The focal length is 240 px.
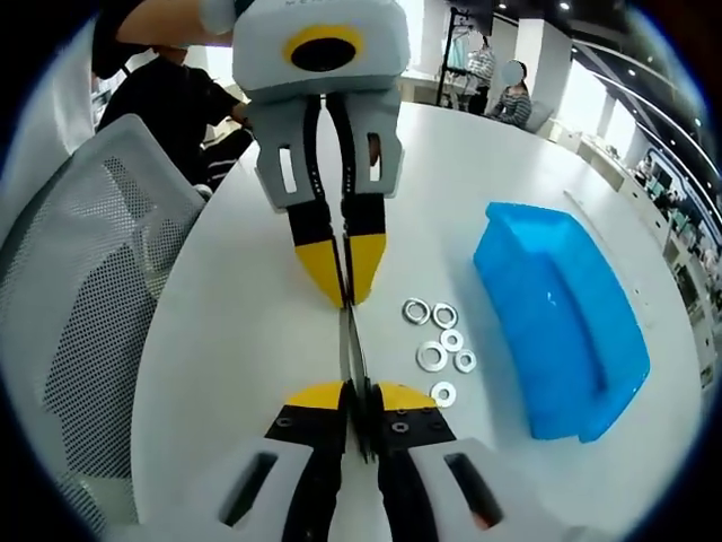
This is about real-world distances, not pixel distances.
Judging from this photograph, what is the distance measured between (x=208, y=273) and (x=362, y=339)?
13.2cm

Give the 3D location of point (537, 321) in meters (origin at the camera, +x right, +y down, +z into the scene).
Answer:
(0.101, 0.026, 0.109)

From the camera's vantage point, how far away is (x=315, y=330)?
0.463 ft

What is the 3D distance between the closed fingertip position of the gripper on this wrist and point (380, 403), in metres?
0.04

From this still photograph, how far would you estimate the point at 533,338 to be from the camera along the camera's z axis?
113 mm

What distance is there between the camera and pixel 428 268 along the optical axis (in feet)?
0.58

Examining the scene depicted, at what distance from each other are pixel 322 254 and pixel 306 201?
3.0 cm

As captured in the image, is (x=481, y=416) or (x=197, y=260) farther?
(x=197, y=260)

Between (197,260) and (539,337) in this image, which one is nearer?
(539,337)

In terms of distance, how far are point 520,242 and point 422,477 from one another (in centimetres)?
13.3

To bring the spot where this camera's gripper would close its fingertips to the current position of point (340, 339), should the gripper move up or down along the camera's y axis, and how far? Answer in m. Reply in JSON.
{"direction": "up", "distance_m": 0.024}

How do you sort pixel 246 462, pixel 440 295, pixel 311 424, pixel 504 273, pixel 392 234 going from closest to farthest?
1. pixel 246 462
2. pixel 311 424
3. pixel 504 273
4. pixel 440 295
5. pixel 392 234

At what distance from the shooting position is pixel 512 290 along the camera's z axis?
13.3 cm

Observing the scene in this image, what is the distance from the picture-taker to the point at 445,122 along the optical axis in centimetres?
45.0

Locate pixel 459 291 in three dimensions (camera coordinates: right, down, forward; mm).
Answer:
(71, 11, 163)

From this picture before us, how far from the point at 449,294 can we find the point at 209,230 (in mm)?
220

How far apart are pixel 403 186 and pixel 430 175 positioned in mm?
53

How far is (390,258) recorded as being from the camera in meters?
0.18

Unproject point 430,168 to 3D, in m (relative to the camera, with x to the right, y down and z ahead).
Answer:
(0.088, -0.140, 0.279)

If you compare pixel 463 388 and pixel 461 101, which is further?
pixel 461 101

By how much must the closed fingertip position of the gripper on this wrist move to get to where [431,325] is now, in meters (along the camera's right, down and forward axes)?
(0.040, -0.030, 0.021)

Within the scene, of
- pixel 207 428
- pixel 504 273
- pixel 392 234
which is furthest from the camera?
pixel 392 234

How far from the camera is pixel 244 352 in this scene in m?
0.13

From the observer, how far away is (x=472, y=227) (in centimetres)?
21.0

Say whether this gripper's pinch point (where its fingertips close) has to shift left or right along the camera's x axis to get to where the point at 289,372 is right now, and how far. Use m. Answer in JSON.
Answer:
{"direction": "left", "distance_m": 0.046}

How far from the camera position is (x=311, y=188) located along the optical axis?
11.3cm

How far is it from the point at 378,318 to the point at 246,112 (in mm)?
144
